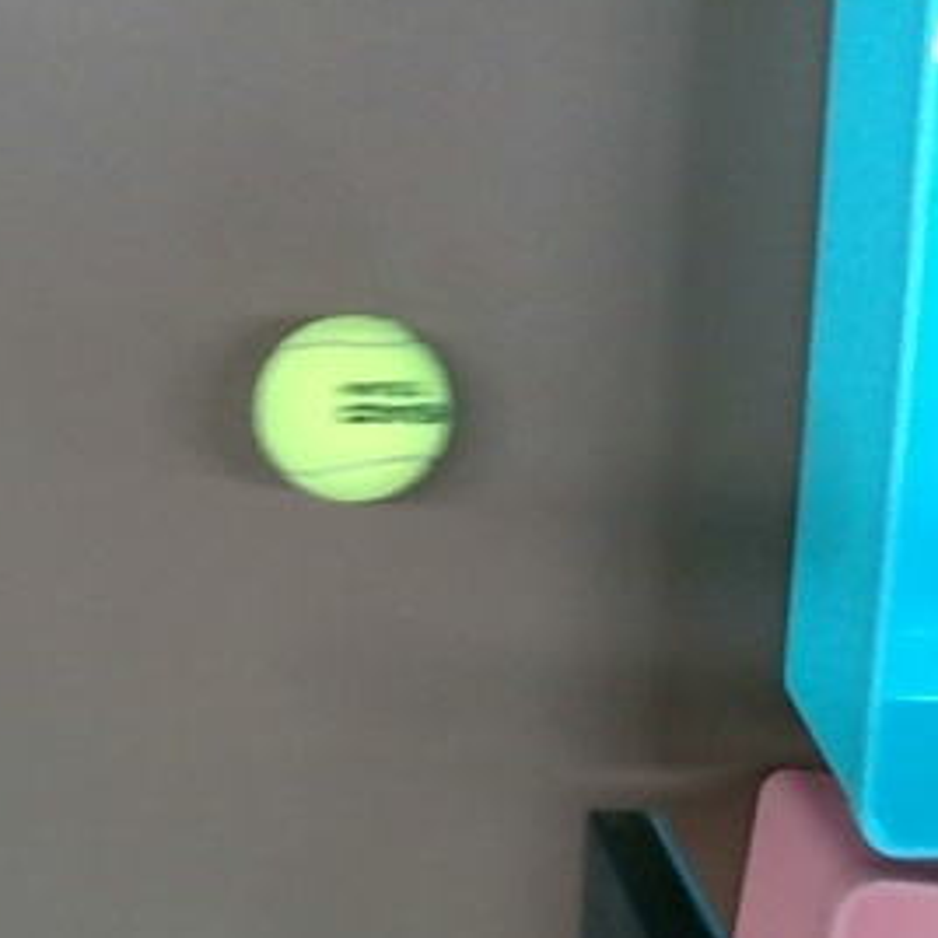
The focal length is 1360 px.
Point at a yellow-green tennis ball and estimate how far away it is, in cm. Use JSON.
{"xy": [355, 397], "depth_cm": 46.2}
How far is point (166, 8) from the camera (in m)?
0.493
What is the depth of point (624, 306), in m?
0.507
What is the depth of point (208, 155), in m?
0.500
